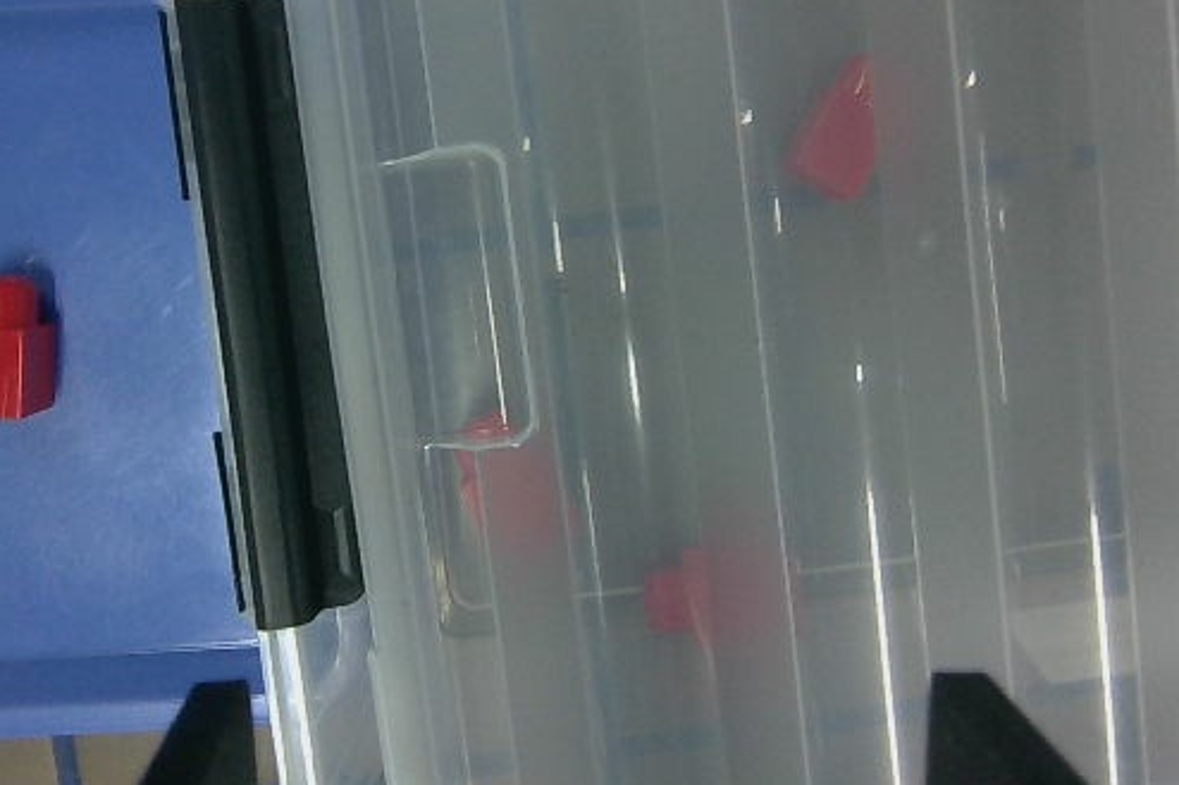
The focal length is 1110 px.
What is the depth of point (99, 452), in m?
0.479
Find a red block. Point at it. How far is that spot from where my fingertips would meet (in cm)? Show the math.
Where the fingertips would meet: pixel (583, 699), depth ≈ 16.0 cm
Red block: pixel (5, 347), depth ≈ 45.0 cm
Forward = object depth - fingertip depth = 45.0 - 16.0 = 29.0 cm
Right of the fingertips ≈ -21.2 cm
Down from the fingertips ≈ -3.9 cm
Straight-line distance = √(forward² + right² + down²) = √(29.0² + (-21.2)² + (-3.9)²) = 36.1 cm
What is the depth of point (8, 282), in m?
0.459
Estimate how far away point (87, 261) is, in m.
0.472
